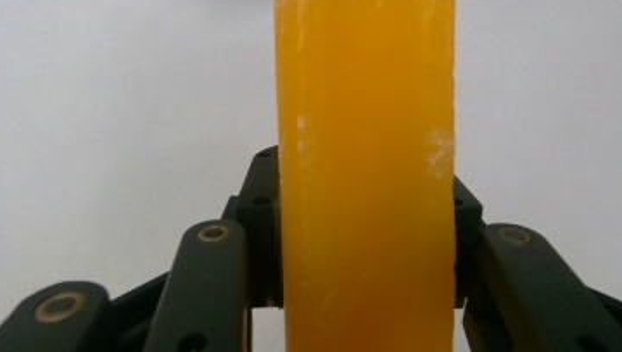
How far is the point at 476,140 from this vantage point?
0.194 meters

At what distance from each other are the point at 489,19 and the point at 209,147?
0.546ft

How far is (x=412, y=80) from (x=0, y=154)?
23.0 cm

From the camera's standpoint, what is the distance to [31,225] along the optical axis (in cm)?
19.8

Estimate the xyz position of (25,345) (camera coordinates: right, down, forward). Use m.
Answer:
(-0.040, 0.024, 0.052)

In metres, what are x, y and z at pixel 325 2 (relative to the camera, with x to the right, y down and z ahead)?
(0.003, -0.032, 0.069)

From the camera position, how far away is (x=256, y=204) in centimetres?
8.5

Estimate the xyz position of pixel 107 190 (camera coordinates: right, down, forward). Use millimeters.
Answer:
(-107, 8, 199)

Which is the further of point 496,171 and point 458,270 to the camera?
point 496,171

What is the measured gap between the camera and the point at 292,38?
0.235ft

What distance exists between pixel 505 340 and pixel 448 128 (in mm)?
42

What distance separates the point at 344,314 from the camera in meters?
0.073

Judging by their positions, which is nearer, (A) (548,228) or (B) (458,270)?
(B) (458,270)

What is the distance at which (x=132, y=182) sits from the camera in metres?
0.199

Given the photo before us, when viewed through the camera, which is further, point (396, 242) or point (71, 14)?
point (71, 14)

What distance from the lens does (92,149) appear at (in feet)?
0.666

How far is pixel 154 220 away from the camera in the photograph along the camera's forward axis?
7.68 inches

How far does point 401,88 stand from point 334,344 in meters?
0.052

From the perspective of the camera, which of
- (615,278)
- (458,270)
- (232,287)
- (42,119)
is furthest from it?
(42,119)

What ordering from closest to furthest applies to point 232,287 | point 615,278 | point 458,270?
point 232,287, point 458,270, point 615,278

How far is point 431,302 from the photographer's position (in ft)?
0.240

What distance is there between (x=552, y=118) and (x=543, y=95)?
0.50 inches

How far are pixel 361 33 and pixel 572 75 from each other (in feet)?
0.603
